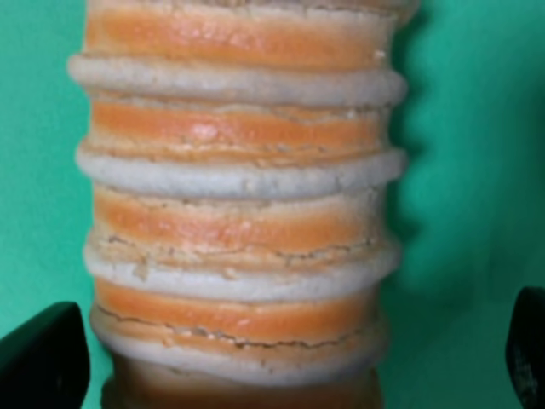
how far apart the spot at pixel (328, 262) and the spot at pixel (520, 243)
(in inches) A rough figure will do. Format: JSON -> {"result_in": 3}
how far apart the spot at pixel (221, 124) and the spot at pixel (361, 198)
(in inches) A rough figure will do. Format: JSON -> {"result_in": 1}
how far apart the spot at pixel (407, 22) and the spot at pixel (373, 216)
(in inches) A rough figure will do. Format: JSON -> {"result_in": 2}
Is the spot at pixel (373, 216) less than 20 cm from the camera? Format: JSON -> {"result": true}
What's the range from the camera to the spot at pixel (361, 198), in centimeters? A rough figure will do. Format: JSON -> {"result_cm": 9}
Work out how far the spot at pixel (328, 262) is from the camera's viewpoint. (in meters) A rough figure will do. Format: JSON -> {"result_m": 0.09}
